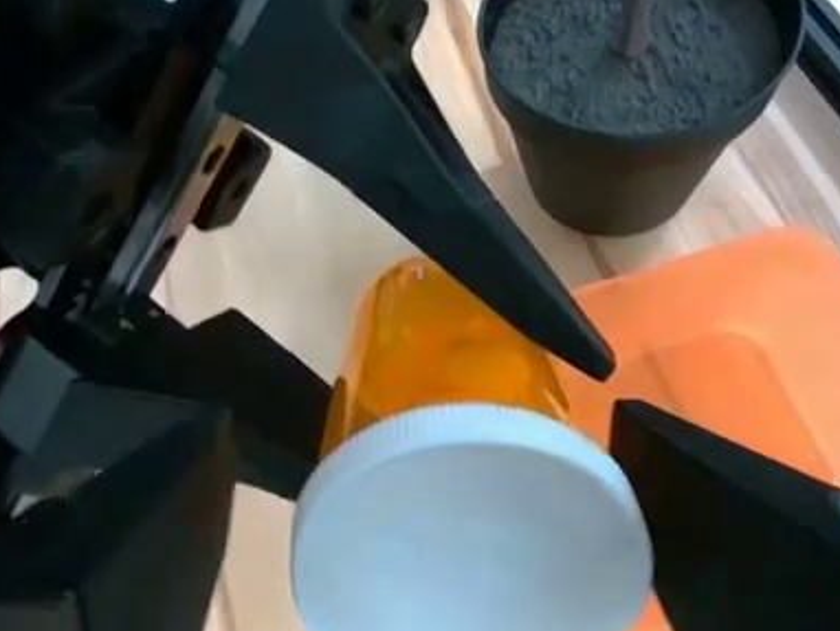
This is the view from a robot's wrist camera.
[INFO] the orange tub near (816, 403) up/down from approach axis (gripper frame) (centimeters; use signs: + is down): 7.9
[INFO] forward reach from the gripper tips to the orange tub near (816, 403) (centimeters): 16.4
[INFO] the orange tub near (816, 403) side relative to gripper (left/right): right
